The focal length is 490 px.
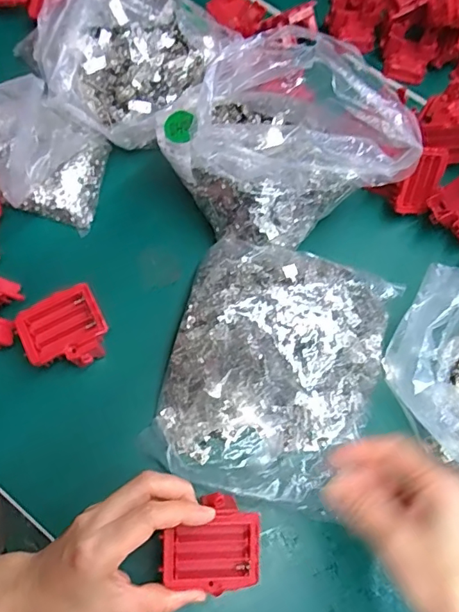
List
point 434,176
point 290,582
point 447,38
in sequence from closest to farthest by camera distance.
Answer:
point 290,582 < point 434,176 < point 447,38

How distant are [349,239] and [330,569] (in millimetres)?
309

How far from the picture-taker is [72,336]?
0.40 meters

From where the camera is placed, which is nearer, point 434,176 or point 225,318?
point 225,318

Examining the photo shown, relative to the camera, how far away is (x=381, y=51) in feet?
1.96

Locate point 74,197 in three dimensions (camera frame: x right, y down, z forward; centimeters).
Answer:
(-14.9, -10.3, 46.7)

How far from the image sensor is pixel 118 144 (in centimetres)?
49.8

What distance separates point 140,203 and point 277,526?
32.4cm

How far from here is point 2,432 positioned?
402mm

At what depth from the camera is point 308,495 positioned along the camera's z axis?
0.38 m

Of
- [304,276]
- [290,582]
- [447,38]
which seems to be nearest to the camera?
[290,582]

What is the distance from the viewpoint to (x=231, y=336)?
408mm

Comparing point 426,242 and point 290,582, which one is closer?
point 290,582

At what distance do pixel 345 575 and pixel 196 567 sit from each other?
0.391ft

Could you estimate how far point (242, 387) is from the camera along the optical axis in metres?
0.41

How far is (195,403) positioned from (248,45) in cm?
27.8

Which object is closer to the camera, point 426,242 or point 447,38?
point 426,242

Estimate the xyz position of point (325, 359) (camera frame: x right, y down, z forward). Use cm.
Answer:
(8.1, 4.5, 41.0)

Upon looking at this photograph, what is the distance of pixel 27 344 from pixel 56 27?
312 millimetres

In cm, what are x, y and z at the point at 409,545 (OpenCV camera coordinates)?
(10.2, 13.6, 27.6)

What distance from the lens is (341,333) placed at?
0.41 meters

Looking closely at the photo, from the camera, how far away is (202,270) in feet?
1.45

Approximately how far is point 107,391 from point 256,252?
177mm
